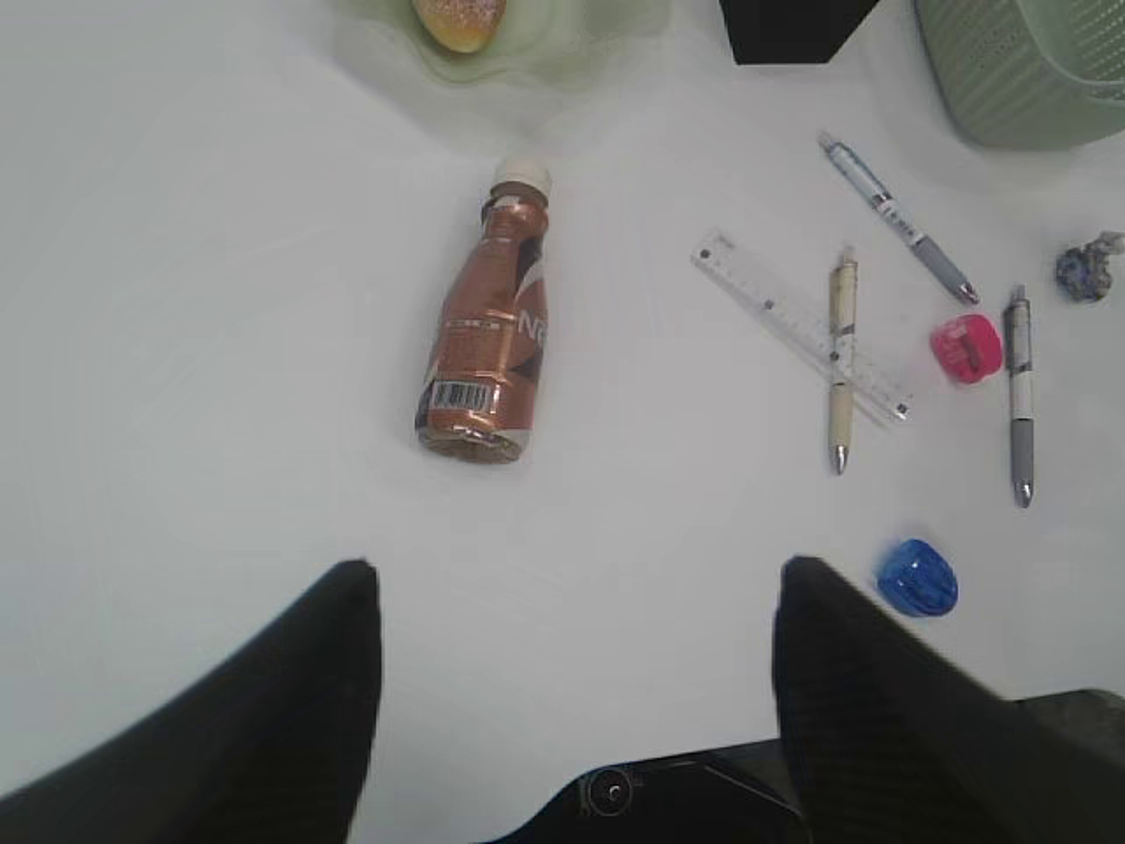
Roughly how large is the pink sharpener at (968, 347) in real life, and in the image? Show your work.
Actual size ≈ 3.8 cm
Opposite edges: (955, 321), (983, 377)
Size in pixels = √((983 − 955)² + (377 − 321)²) = 63 px
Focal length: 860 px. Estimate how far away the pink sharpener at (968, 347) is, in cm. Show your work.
Distance = focal length × actual size / size in pixels = 860 × 3.8 / 63 = 51.9 cm
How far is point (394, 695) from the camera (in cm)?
41.9
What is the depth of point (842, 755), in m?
0.096
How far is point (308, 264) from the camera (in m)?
0.469
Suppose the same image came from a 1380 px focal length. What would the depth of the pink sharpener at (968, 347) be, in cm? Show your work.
Distance = focal length × actual size / size in pixels = 1380 × 3.8 / 63 = 83.2 cm
